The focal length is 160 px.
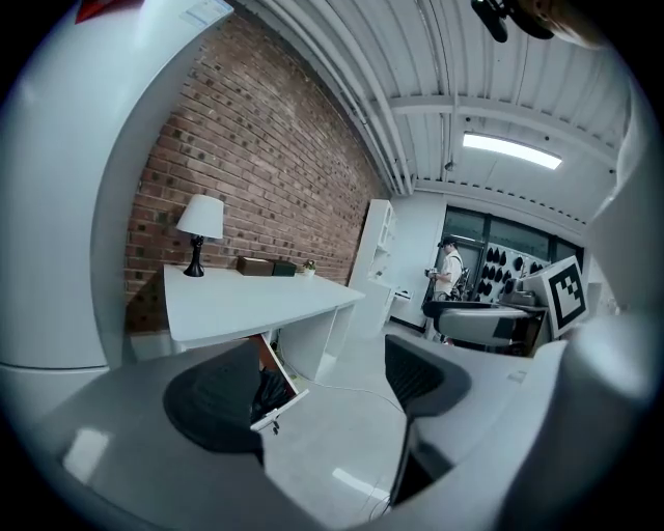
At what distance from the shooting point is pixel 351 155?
5.166 ft

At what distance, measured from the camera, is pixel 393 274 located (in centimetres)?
294.1

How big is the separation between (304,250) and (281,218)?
38.4 cm

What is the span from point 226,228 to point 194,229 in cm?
30.4

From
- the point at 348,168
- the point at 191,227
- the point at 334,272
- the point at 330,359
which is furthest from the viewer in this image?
the point at 334,272

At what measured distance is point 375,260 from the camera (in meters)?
2.758

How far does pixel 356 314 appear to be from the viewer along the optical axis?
2.123m

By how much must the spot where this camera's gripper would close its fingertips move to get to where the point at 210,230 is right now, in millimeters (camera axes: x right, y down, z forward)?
(-501, -190, 443)

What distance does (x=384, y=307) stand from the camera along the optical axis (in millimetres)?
1976

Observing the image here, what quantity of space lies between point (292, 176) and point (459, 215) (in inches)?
132.82

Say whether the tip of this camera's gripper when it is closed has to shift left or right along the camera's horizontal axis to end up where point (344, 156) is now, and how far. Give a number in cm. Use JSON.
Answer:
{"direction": "right", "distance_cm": 16.4}

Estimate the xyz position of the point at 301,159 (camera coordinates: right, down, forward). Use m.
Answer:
(-0.214, -0.812, 1.074)

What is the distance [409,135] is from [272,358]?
2880 mm

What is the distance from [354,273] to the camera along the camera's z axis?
7.191ft

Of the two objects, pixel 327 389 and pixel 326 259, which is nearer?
pixel 327 389

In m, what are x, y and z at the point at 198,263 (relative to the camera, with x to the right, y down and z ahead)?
(-0.602, 0.001, 0.603)

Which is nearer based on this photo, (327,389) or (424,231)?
(327,389)

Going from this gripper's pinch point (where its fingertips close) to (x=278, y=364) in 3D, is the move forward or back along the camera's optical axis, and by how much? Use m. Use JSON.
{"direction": "forward", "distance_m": 0.391}

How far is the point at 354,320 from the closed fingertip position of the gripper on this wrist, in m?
2.183

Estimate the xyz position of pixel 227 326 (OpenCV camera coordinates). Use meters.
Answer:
(-0.272, 0.169, 0.363)

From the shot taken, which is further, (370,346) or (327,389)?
(370,346)

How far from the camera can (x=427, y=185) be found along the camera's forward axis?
2639mm

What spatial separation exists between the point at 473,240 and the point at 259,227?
3.673 metres

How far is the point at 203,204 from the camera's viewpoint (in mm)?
518

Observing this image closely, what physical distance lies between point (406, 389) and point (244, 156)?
1.100 metres

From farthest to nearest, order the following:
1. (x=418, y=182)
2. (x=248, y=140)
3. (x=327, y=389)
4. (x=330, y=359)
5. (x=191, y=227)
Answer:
(x=418, y=182), (x=330, y=359), (x=327, y=389), (x=248, y=140), (x=191, y=227)

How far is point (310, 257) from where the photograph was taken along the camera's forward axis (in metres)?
1.489
